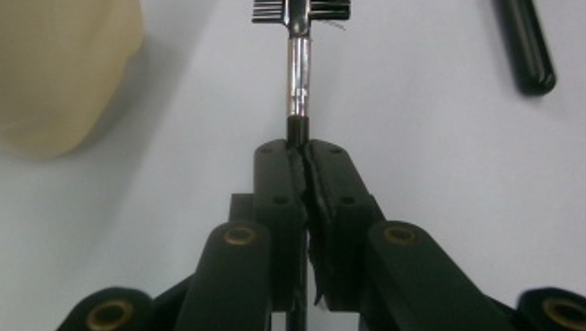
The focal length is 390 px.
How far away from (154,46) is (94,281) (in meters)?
0.11

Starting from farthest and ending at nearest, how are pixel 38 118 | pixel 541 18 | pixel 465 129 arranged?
pixel 541 18, pixel 465 129, pixel 38 118

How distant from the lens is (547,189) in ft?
0.66

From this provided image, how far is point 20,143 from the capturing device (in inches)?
4.95

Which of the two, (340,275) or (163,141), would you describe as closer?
(340,275)

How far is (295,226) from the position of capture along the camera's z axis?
76 millimetres

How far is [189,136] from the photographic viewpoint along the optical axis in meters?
0.17

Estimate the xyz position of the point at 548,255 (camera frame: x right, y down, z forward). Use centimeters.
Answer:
(11.6, 4.1, 18.9)

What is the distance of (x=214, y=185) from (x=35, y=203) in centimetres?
7.0

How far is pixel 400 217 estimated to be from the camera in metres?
0.18

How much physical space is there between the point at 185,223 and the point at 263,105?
6.4 cm

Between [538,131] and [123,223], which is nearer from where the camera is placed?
[123,223]

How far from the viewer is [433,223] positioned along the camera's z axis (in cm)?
18.2

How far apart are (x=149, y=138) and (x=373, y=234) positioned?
121 millimetres

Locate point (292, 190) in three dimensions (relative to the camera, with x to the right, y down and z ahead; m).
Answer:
(0.000, 0.005, 0.080)

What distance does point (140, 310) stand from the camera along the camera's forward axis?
0.06 meters

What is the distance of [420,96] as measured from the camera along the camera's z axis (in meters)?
0.20

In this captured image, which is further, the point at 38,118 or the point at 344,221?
the point at 38,118

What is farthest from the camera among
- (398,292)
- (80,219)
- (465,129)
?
(465,129)

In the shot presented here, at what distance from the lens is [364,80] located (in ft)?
0.65

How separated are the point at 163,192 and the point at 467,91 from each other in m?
0.16

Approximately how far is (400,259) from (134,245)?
0.12m

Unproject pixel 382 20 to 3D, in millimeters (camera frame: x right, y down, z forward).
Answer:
(48, -79, 214)
